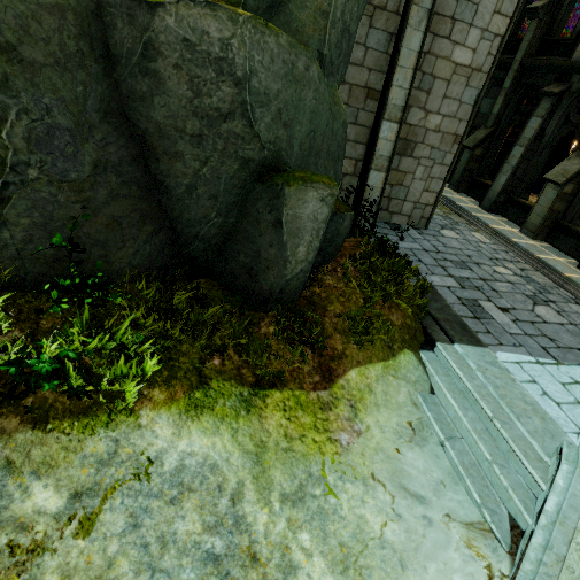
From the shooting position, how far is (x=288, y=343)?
5795mm

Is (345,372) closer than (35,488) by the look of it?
No

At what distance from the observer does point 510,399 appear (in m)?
5.38

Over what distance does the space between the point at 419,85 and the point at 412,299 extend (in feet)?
19.7

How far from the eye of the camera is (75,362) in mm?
4165

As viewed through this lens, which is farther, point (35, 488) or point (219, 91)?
point (219, 91)

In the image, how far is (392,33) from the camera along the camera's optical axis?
8040 millimetres

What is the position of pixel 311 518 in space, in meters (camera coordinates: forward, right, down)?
(4.15, 0.26, 2.50)

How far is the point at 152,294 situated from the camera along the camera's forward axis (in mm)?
5363

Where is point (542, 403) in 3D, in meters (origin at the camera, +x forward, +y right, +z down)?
(5.46, 3.86, 1.72)

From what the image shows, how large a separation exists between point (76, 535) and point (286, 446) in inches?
88.1

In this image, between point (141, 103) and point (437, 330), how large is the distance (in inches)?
233

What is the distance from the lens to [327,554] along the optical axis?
3.93 m

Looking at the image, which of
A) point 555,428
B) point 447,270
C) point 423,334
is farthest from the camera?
point 447,270

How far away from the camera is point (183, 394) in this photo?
4.64 meters

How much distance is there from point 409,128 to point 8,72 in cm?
889

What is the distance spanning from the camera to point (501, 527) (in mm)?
4231

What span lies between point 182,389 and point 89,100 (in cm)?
374

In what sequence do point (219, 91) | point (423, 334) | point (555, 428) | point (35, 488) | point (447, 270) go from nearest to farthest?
point (35, 488) < point (219, 91) < point (555, 428) < point (423, 334) < point (447, 270)

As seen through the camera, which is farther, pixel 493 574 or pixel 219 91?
pixel 219 91

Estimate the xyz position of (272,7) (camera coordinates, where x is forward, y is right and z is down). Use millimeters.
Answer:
(5297, -245, -4208)

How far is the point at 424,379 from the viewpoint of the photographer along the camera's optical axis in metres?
6.02

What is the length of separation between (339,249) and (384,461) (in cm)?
407
